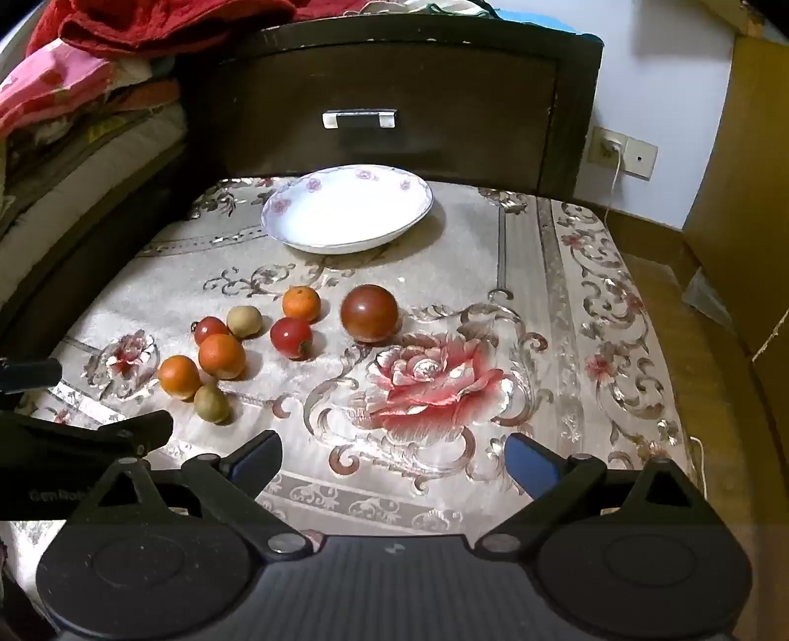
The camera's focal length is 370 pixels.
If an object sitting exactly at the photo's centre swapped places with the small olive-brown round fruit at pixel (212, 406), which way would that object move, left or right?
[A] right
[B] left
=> B
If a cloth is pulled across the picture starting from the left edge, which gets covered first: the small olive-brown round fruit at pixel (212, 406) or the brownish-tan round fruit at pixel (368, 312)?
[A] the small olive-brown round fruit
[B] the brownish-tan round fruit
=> A
